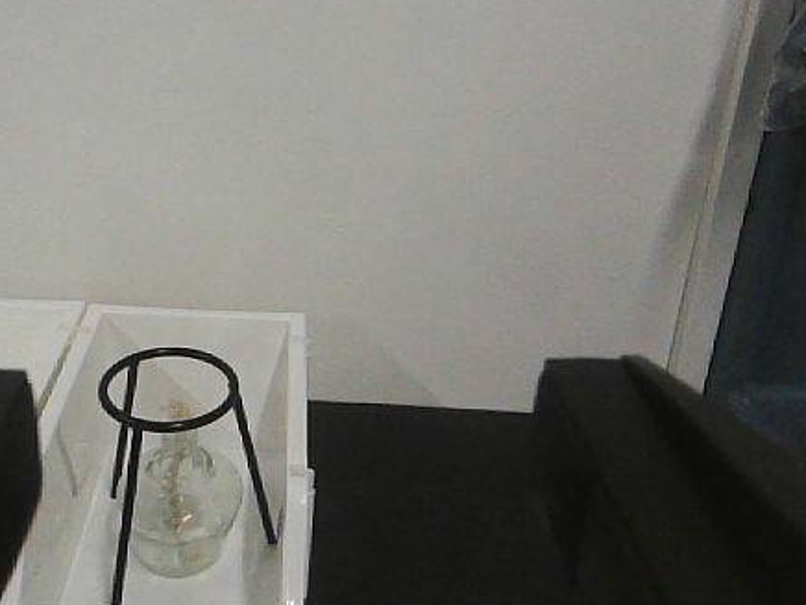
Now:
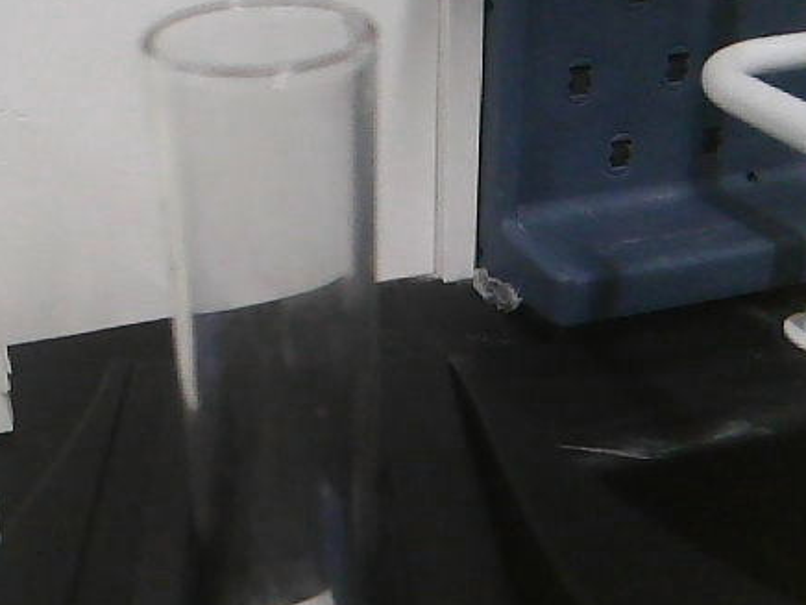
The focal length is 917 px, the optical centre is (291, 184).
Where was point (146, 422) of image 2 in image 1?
on the gripper
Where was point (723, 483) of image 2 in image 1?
out of view
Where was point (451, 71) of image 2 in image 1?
[705, 254]
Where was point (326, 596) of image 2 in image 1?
out of view
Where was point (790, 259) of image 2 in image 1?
out of view
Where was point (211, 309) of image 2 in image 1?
moved
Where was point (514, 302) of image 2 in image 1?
hidden
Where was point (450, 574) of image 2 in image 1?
on the gripper
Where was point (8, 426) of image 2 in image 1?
hidden
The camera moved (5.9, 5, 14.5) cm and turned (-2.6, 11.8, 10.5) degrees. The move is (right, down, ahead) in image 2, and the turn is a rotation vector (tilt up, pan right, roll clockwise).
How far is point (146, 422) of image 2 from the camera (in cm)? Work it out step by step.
In image 1: it moves with the camera, so can't triangulate
Depth ≈ 9.7 cm
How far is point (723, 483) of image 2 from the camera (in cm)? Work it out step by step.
In image 1: out of view, so can't triangulate
Depth ≈ 49.4 cm
